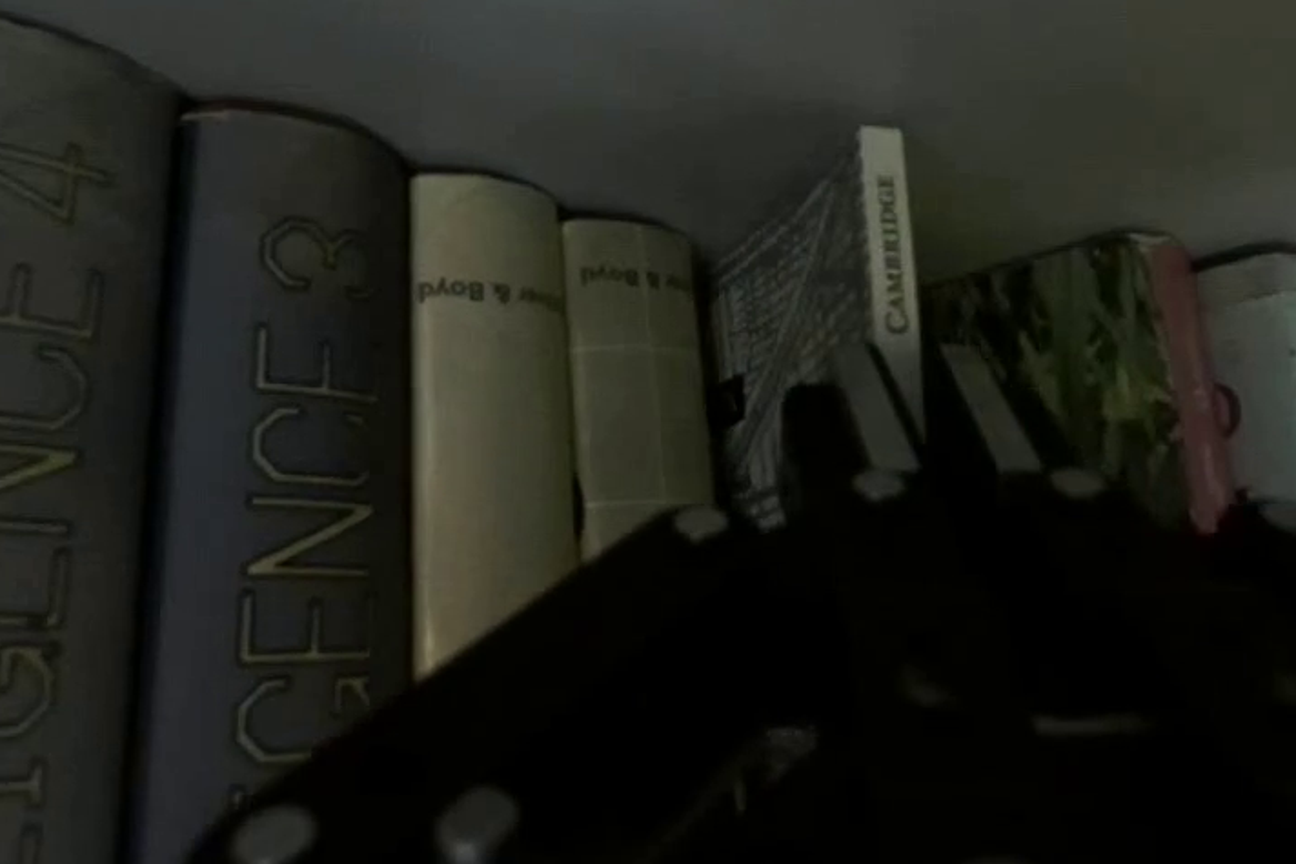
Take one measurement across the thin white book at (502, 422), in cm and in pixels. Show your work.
True size ≈ 2.5 cm
Edge pixels: (416, 423), (571, 422)
Apparent size = √((571 - 416)² + (423 - 422)²) = 155 px
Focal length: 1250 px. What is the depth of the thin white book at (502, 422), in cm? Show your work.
Depth = focal length × true size / apparent size = 1250 × 2.5 / 155 = 20.2 cm
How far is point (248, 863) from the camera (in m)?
0.082
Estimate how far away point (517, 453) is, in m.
0.187
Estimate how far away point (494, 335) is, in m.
0.189
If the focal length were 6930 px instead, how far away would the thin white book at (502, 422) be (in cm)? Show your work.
Depth = focal length × true size / apparent size = 6930 × 2.5 / 155 = 111.8 cm
